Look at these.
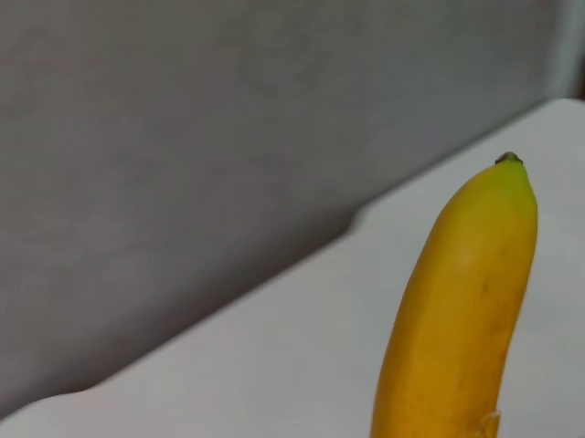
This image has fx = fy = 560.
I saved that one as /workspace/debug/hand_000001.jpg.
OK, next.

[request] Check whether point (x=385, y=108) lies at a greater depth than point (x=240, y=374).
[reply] yep
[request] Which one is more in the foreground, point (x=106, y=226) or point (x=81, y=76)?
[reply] point (x=81, y=76)
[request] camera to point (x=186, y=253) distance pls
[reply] ~54.2 cm
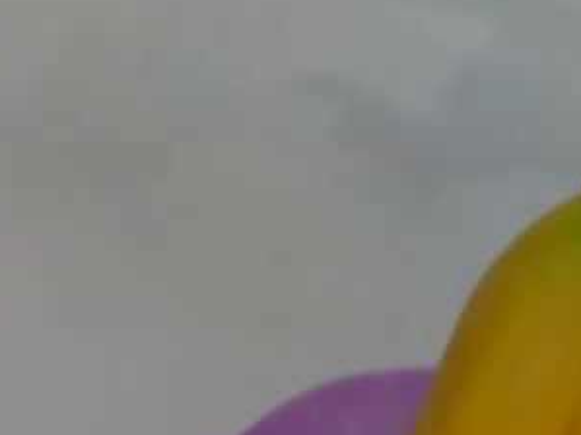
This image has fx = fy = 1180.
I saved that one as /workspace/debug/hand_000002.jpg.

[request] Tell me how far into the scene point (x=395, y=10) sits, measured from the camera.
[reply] ~42.4 cm
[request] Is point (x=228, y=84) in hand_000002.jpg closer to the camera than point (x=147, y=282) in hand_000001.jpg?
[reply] yep
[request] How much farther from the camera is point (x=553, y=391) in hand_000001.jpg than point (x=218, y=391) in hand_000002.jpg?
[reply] 11.9 cm
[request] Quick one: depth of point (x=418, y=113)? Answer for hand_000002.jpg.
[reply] ~39.2 cm
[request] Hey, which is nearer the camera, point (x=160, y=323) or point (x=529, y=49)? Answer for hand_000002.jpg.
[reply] point (x=160, y=323)
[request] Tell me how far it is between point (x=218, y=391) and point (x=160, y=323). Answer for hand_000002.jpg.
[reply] ~3.1 cm
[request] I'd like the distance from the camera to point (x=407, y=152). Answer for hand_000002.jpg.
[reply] ~38.1 cm
